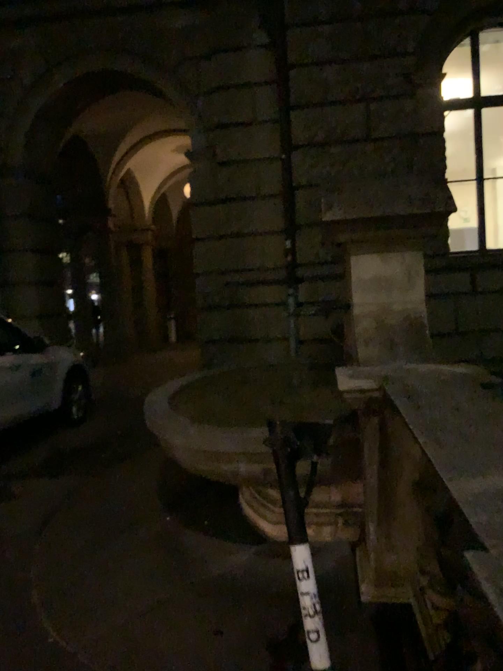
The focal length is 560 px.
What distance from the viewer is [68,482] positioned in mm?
4617

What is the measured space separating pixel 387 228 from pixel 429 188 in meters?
0.38

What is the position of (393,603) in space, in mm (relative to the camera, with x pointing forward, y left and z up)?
(2441, -619, -1192)

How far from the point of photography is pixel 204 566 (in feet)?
10.1

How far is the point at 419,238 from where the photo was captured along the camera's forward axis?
3.16m

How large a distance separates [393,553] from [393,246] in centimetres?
164

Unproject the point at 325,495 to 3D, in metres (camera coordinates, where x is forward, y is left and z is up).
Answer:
(3.28, -0.43, -0.97)

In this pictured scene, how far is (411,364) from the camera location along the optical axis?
2.65 meters

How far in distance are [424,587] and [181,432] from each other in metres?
1.43

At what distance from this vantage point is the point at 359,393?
2.53 meters

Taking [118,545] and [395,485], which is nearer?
[395,485]

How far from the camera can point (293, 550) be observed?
136cm

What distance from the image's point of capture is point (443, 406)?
6.13ft

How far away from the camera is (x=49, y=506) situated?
412 cm

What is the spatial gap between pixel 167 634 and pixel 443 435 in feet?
5.44

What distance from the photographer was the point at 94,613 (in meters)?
2.67

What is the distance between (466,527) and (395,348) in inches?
55.3

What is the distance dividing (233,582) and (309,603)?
166 cm

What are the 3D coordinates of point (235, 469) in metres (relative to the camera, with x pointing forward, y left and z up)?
(2.77, 0.07, -0.70)
